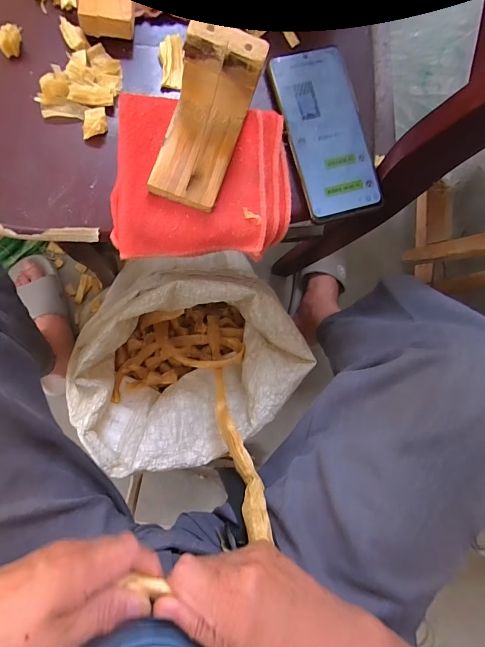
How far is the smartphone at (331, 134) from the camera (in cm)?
34.2
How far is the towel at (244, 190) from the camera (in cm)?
33.1
